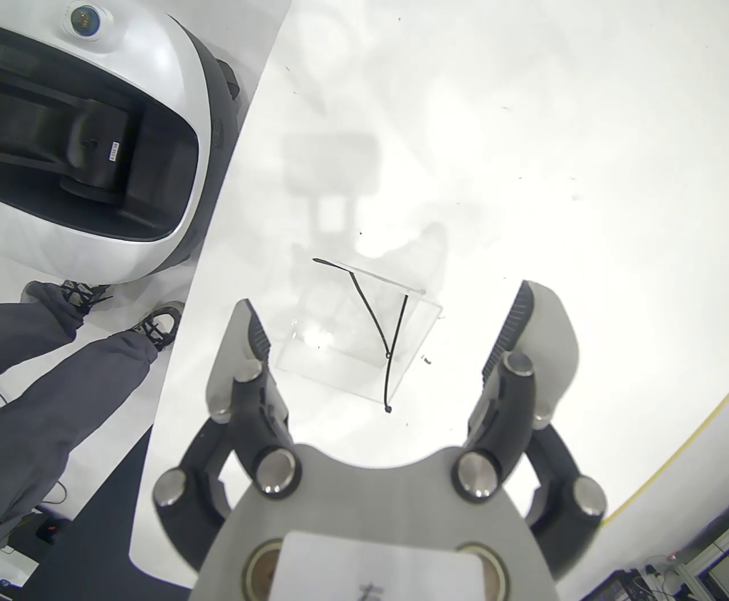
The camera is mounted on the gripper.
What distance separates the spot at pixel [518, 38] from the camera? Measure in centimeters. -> 17.6 cm.
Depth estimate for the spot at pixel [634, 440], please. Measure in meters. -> 0.292 m.
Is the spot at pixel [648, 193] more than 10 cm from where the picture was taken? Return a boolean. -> True
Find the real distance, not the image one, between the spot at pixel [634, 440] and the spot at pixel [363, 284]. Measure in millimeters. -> 371 mm.
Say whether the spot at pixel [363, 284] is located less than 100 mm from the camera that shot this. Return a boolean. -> False
